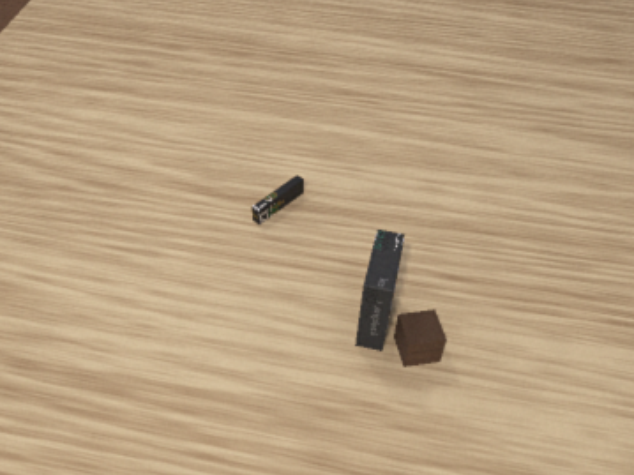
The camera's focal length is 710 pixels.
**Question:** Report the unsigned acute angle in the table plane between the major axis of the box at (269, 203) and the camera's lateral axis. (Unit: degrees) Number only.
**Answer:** 48

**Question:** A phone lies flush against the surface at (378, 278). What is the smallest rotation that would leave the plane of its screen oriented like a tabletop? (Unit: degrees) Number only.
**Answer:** 2

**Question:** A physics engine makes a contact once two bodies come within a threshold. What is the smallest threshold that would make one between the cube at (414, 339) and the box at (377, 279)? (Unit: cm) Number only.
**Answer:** 0.5

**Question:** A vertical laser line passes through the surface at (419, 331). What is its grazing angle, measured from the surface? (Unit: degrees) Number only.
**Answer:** 90

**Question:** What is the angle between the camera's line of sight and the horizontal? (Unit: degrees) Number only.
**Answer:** 46

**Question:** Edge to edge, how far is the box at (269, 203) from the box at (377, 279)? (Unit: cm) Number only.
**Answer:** 10.3

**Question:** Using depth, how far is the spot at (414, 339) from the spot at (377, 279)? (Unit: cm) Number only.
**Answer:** 4.9

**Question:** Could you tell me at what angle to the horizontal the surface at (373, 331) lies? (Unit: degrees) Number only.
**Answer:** 90

